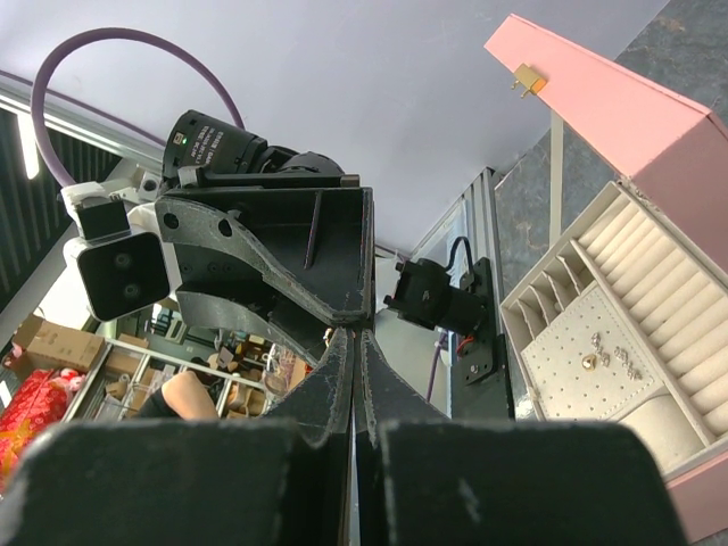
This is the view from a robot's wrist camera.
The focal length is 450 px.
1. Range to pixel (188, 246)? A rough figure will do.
9 inches
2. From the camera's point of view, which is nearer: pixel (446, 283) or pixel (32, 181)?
pixel (446, 283)
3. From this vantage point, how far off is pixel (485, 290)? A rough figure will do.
26 inches
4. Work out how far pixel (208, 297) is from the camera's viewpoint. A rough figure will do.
9 inches
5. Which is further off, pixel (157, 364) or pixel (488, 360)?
pixel (157, 364)
